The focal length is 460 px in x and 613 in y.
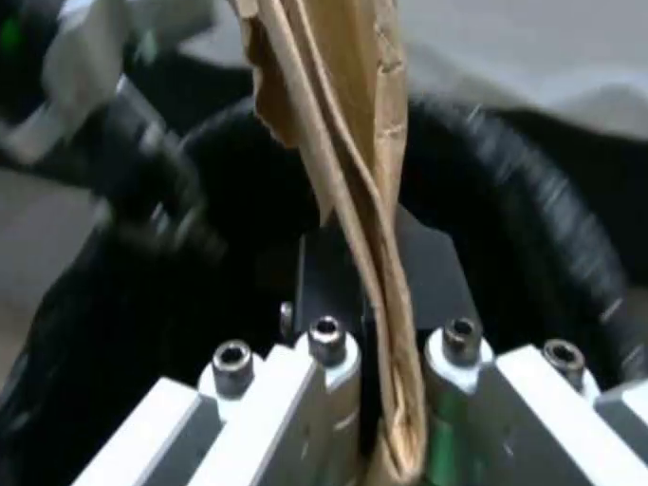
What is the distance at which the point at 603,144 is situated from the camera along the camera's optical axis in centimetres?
46.1

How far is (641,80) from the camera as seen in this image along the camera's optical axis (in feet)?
1.380

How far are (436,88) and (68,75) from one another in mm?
342

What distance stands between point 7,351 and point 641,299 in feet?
2.576

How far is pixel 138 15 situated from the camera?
184 mm

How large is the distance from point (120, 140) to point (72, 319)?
0.072 metres

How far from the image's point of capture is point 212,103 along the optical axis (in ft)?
1.630

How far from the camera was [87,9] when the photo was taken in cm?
17.1

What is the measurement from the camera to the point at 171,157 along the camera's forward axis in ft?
0.727

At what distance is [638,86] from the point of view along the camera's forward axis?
422 millimetres

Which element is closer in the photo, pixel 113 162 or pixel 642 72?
pixel 113 162

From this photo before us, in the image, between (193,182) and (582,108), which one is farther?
(582,108)

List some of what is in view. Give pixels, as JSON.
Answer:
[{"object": "bag", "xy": [331, 62]}]

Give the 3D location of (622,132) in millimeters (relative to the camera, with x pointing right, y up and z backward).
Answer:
(293, 81, -444)

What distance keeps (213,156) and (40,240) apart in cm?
46.1

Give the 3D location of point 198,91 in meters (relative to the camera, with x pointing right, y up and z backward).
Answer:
(-0.134, 0.121, -0.492)

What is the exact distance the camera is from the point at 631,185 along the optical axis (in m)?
0.475

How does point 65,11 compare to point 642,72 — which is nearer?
point 65,11
